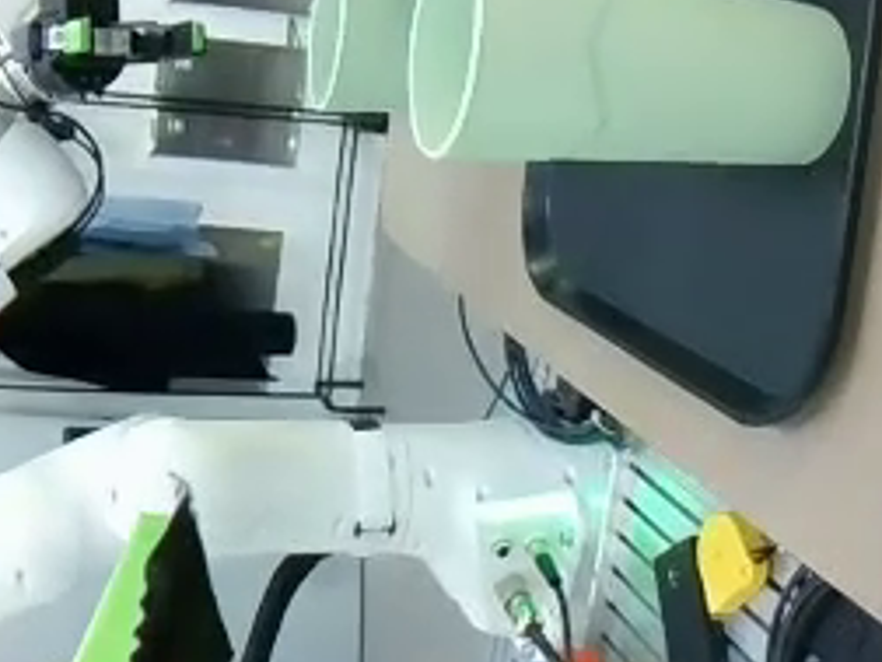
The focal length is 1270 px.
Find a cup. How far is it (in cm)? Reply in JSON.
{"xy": [547, 50], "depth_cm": 43.2}
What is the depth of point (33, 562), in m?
0.877
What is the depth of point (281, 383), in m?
4.292
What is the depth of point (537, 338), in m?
0.771
